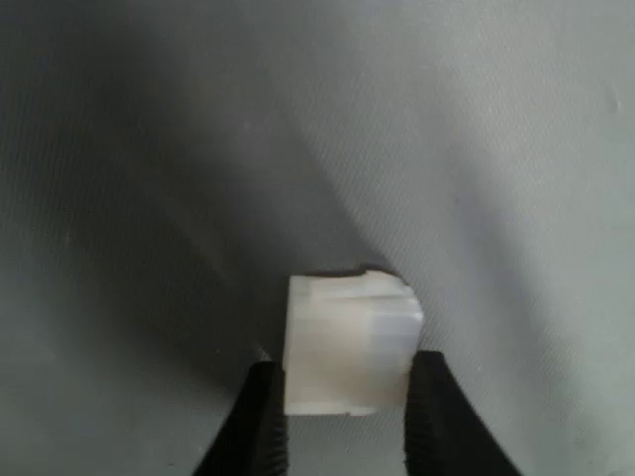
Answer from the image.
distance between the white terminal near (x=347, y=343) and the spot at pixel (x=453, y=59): 5 cm
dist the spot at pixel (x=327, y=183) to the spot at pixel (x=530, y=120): 4 cm
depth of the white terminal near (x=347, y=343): 11 cm
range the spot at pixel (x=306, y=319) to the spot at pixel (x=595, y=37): 7 cm
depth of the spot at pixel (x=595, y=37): 10 cm
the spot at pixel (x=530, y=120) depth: 10 cm
